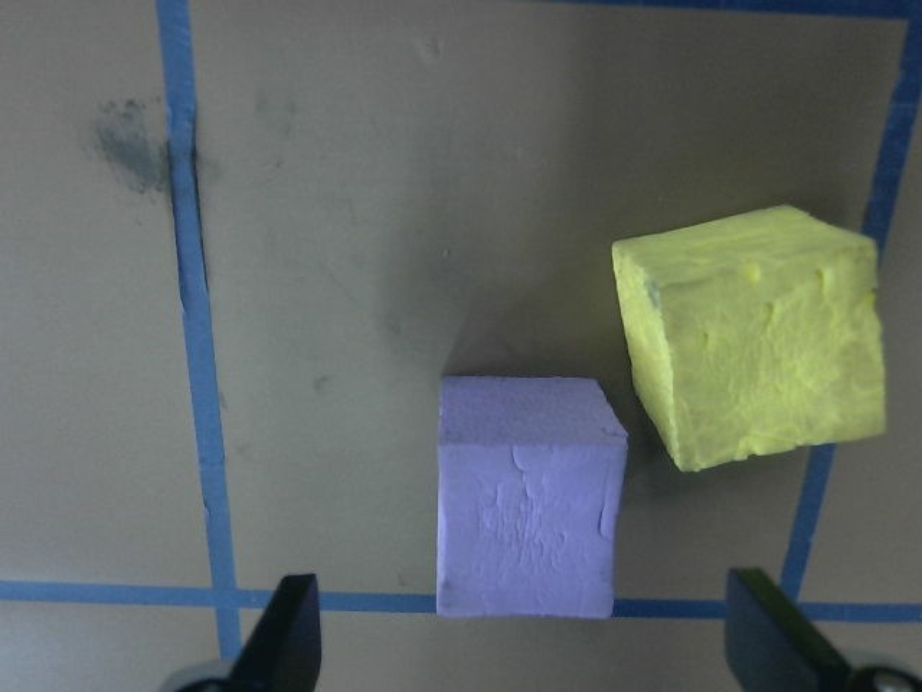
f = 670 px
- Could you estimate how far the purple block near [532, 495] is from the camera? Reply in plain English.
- Around 201 mm.
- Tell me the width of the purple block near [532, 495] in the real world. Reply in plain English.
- Roughly 55 mm.
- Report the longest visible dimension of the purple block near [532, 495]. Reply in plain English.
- About 80 mm.
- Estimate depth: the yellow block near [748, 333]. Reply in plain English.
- Estimated at 185 mm.
